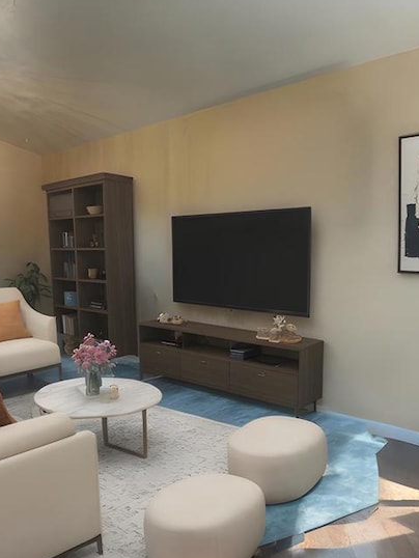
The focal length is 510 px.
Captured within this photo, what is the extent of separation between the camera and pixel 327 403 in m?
4.22

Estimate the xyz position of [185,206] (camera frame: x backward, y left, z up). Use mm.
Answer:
(-5284, 255, 730)

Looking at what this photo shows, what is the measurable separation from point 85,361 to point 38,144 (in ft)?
14.5

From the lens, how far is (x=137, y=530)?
2.50 meters

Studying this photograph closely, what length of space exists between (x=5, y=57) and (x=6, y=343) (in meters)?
2.65

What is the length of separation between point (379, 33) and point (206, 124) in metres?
1.88

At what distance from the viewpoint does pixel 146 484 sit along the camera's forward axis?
2976mm

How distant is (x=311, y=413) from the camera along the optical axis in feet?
13.8

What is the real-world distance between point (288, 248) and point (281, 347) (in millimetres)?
818

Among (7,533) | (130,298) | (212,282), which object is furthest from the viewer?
(130,298)

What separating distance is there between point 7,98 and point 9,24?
1.58m

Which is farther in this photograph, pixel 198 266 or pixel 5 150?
pixel 5 150

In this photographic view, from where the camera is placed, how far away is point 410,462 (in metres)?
3.38

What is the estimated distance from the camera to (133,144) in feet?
19.1

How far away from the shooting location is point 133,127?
572 centimetres

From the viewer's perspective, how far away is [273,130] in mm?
4484

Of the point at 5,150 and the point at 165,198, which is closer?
the point at 165,198

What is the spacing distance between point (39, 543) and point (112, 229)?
401 centimetres

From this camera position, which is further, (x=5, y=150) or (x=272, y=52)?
(x=5, y=150)

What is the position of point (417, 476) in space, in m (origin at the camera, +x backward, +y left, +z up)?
(-3.16, -1.29, -1.23)

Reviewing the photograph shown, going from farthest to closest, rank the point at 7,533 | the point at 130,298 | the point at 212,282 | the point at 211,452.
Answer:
1. the point at 130,298
2. the point at 212,282
3. the point at 211,452
4. the point at 7,533

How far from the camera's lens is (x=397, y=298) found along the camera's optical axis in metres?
3.77

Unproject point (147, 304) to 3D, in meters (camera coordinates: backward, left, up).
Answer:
(-5.83, 0.71, -0.30)
